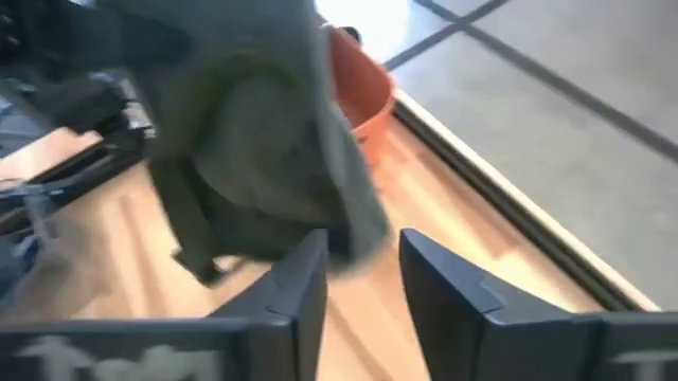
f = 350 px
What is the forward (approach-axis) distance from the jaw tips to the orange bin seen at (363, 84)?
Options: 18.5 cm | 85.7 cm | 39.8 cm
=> 39.8 cm
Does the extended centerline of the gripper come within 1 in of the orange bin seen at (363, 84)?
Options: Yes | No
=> No
